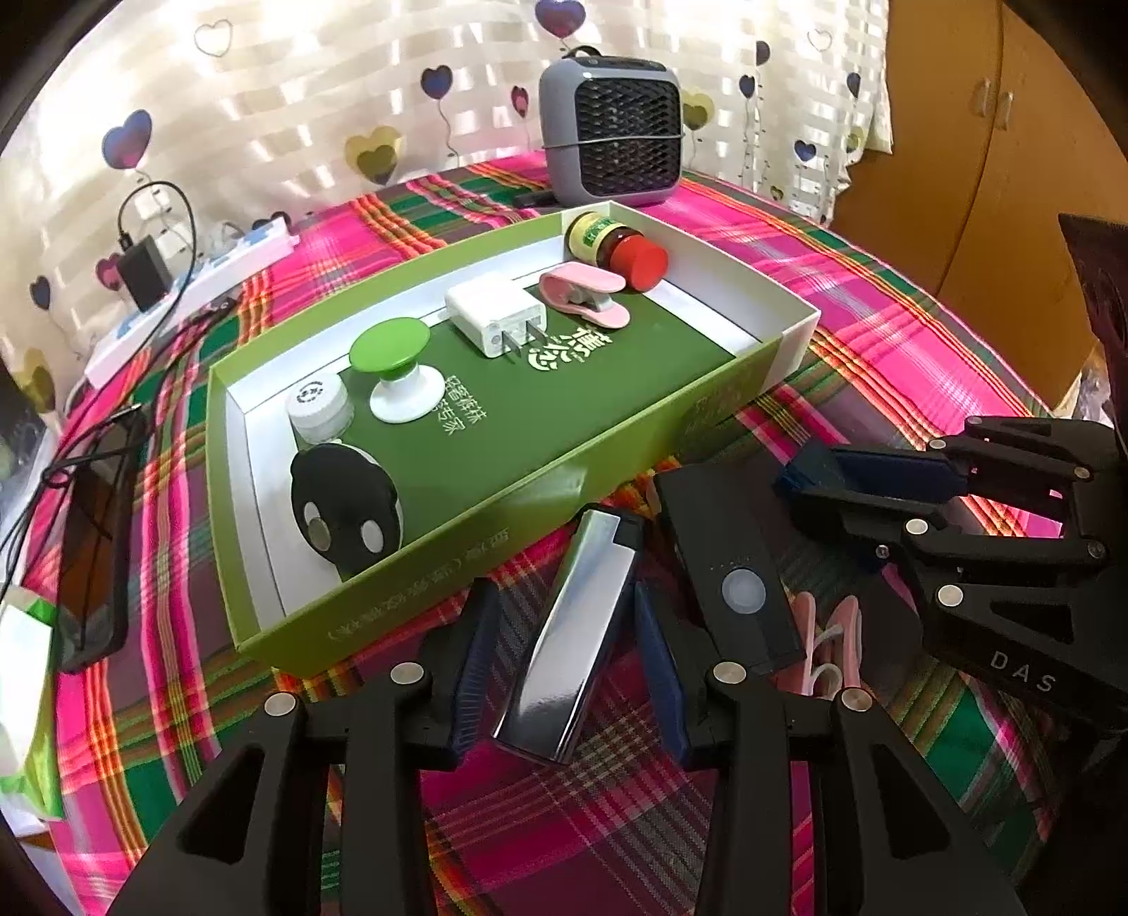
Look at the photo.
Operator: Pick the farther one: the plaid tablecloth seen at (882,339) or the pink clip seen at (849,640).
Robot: The plaid tablecloth lies farther out.
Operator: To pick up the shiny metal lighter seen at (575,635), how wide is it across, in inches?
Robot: About 0.8in across.
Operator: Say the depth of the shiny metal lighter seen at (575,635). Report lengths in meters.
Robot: Around 0.110m.
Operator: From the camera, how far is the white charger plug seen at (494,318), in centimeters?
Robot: 17.2cm.
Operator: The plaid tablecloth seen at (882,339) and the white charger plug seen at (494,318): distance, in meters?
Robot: They're about 0.227m apart.
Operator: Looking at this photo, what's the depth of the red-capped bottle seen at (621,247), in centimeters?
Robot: Roughly 19.9cm from the viewpoint.
